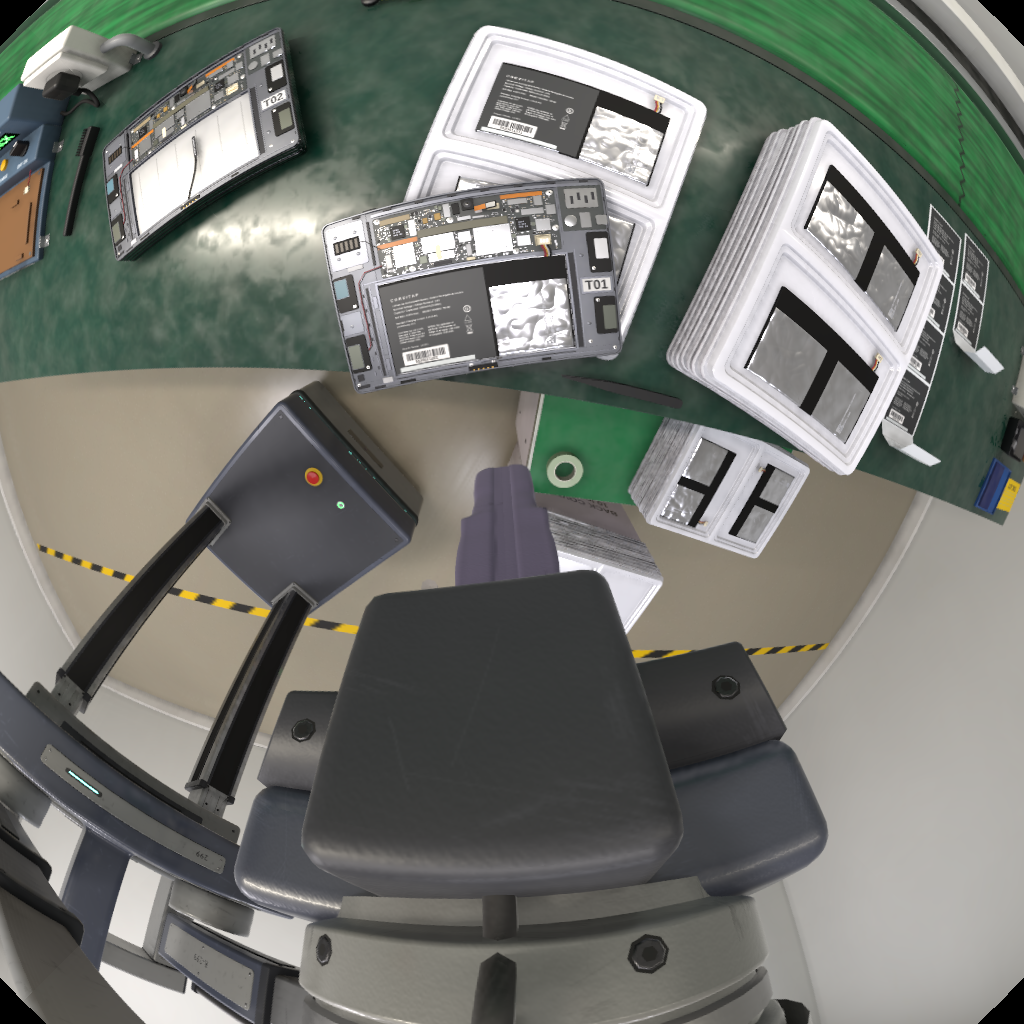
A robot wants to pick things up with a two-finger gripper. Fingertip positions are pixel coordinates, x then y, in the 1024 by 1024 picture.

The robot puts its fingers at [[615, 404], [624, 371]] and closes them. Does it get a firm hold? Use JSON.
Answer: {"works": true}

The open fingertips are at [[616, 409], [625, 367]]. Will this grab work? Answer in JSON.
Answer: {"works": true}

